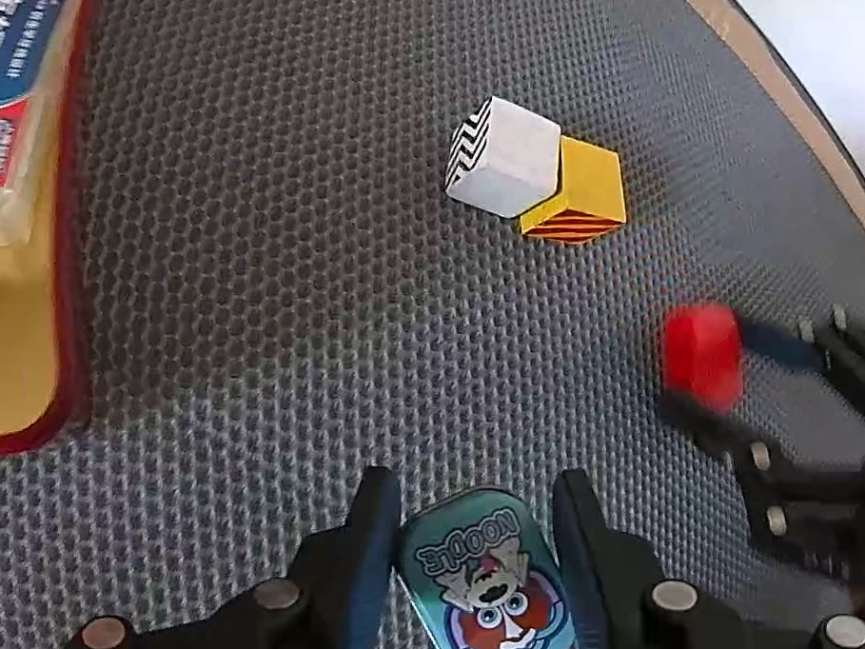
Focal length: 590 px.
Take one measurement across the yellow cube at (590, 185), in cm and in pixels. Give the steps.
Real size: about 4.1 cm
Edges: (559, 242), (610, 150)
Apparent size = sqrt((610 - 559)^2 + (242 - 150)^2) = 105 px
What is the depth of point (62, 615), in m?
0.118
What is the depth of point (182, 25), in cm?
16.7
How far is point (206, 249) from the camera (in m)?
0.164
